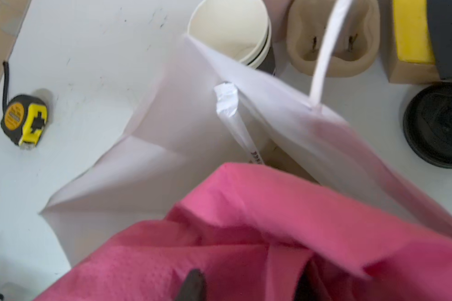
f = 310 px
[request] Exercise: find the lateral displacement from the fingertips to the loose black lid @ 450,125.
A) left: 22 centimetres
B) right: 22 centimetres
[reply] B
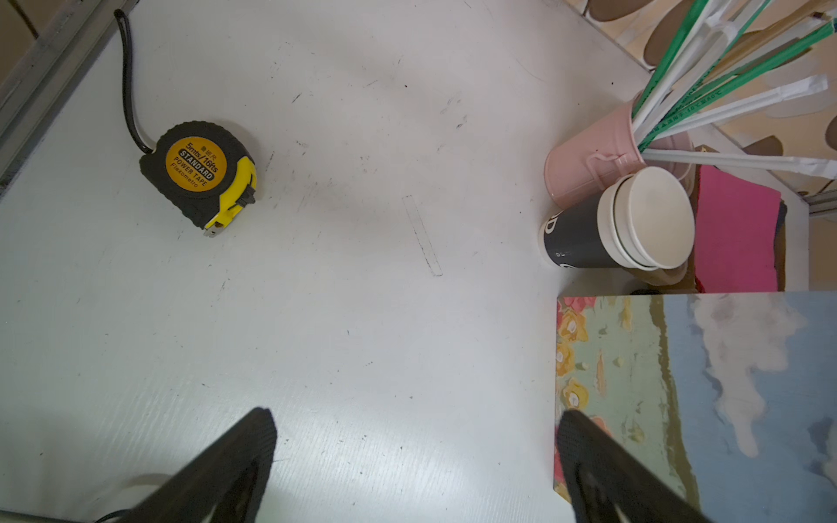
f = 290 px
[request] Exercise: find the lateral displacement from the fingertips to the pink straw tin @ 584,167.
A) left: 19 centimetres
B) right: 19 centimetres
[reply] B
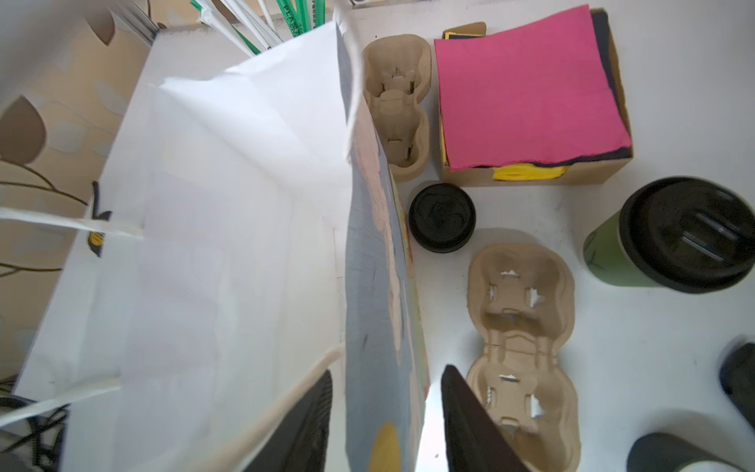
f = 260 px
[request] Exercise: find the lateral displacement from the fingertips to the loose black lid @ 442,216.
A) left: 8 centimetres
B) right: 8 centimetres
[reply] B
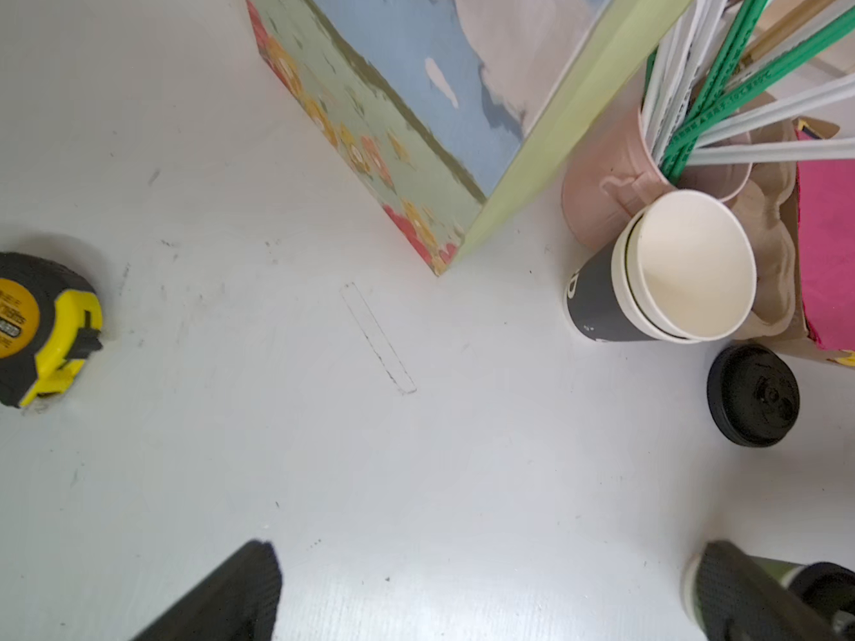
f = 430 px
[request] Exercise: find the lateral displacement from the fingertips to the stacked paper cups @ 677,270.
A) left: 12 centimetres
B) right: 12 centimetres
[reply] B
